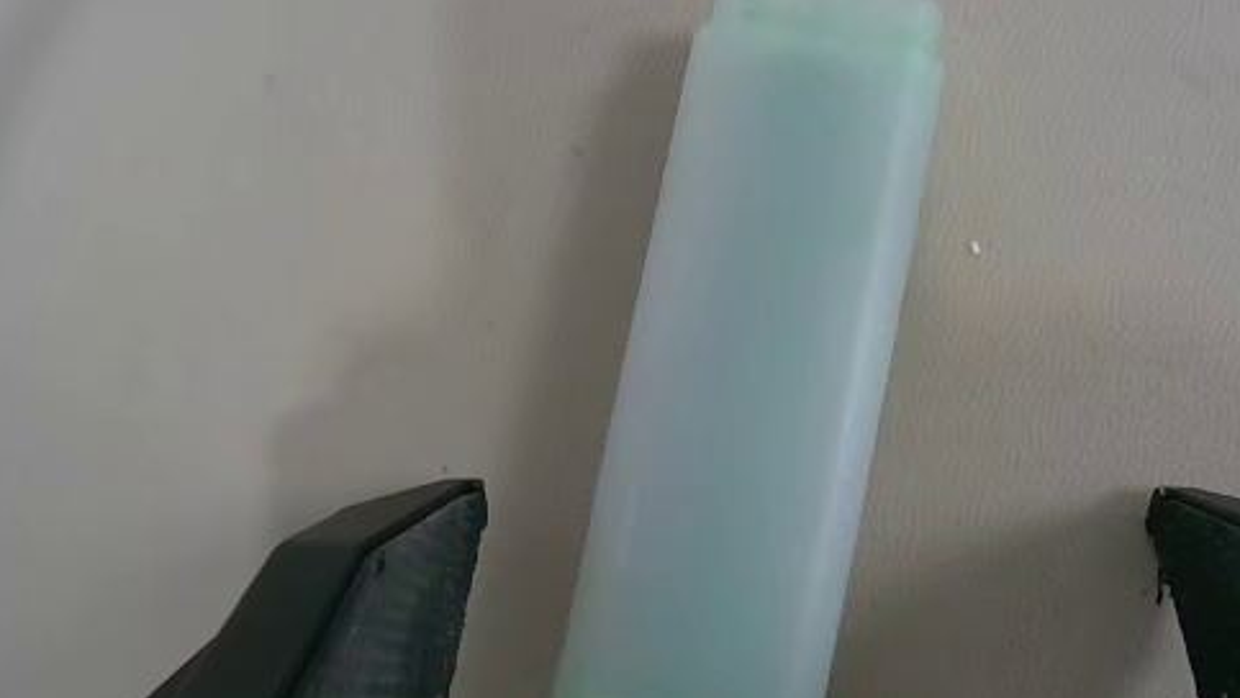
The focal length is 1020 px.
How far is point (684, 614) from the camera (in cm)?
8.9
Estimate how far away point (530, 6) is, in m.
0.11
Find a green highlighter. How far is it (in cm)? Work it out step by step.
Position in the image: (740, 524)
Edges: (595, 505), (852, 556)
Apparent span = √((852 - 595)² + (556 - 505)²) = 262 px
Actual span ≈ 2.4 cm
Distance from the camera = focal length × actual span / apparent span = 1020 × 2.4 / 262 = 9.3 cm
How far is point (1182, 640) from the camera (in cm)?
9.9
